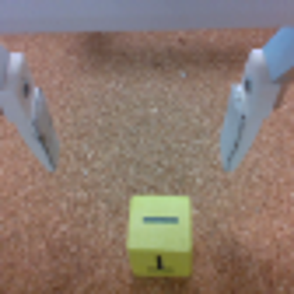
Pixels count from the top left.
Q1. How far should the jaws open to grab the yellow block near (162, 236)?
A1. 0.034 meters

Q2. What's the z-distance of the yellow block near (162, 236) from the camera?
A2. 0.198 meters

